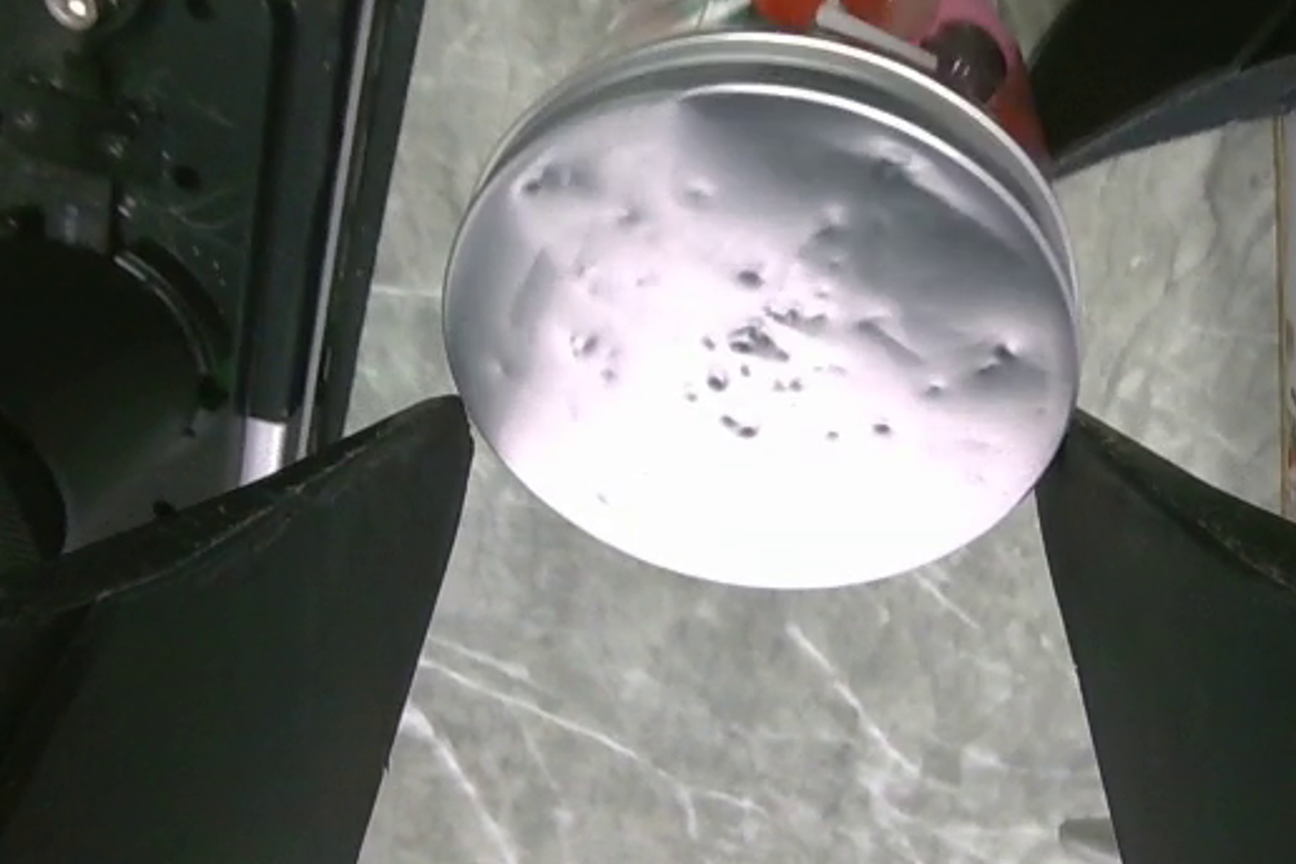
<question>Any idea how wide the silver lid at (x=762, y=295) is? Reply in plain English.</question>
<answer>Probably around 7.9 cm.</answer>
